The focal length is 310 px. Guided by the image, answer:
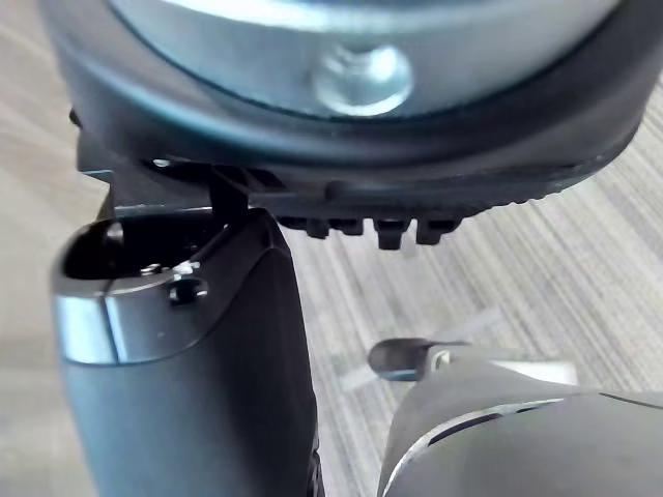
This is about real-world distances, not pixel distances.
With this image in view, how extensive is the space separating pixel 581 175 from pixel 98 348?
0.096 metres

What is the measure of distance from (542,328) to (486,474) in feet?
1.705

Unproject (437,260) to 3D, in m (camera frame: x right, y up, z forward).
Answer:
(0.182, -0.014, 0.572)

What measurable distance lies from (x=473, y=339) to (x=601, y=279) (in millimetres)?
230

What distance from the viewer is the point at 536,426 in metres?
0.112

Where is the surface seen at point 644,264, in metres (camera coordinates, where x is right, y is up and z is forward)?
(0.505, -0.019, 0.508)

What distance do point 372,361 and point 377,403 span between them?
73 millimetres

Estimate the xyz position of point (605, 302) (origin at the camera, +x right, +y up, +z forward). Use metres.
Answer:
(0.439, -0.082, 0.511)

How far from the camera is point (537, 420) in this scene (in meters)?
0.114

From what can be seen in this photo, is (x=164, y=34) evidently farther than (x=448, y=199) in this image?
No

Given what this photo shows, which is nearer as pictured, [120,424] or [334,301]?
[120,424]

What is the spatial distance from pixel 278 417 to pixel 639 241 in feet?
2.257

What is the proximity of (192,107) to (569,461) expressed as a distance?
13.0 cm

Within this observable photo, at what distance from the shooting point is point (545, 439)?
0.103m

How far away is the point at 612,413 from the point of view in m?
0.111

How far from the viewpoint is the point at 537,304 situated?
0.530 metres

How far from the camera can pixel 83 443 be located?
0.157ft

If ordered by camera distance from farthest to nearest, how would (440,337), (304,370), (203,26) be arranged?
(440,337)
(304,370)
(203,26)

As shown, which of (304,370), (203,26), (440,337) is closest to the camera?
(203,26)

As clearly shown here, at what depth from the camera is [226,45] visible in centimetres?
4.6

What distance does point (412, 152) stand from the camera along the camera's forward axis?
2.15 inches

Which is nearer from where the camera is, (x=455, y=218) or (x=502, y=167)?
(x=502, y=167)

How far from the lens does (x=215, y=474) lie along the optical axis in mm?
52
